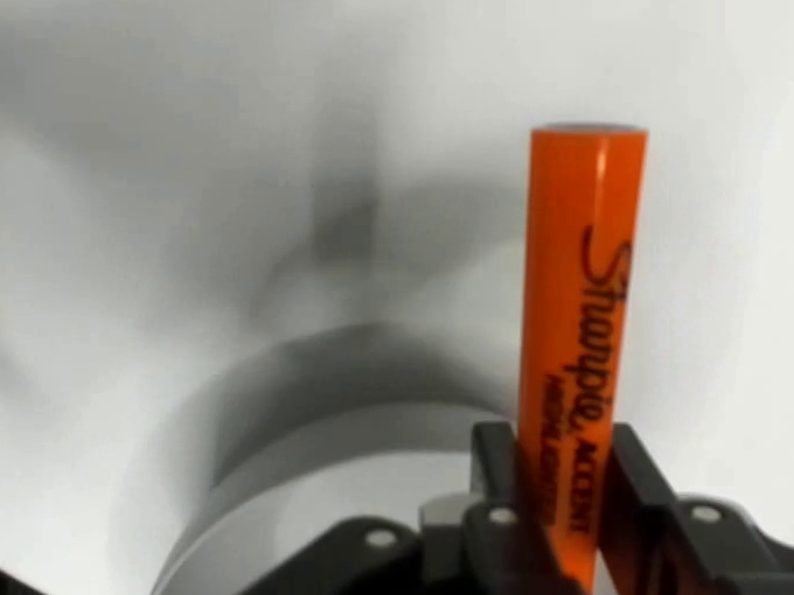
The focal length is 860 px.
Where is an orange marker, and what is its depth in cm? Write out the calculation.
Pixel: (586, 257)
Edge pixels: (521, 352), (618, 363)
Span in the image = sqrt((618 - 521)^2 + (363 - 352)^2) = 98 px
Physical span ≈ 1.6 cm
Depth = focal length * physical span / span in the image = 860 * 1.6 / 98 = 14.0 cm
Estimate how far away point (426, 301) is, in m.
0.279
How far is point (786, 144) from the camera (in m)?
0.263
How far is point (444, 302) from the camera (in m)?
0.280
